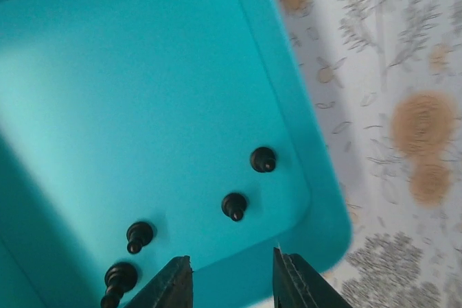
In the wrist camera view, aligning the jaws with the teal tray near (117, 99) takes a move of 70 millimeters to the left and 35 millimeters up.
The Euclidean distance from the gripper fingertips to the tiny glossy black pawn near (235, 204) is 87 millimeters.
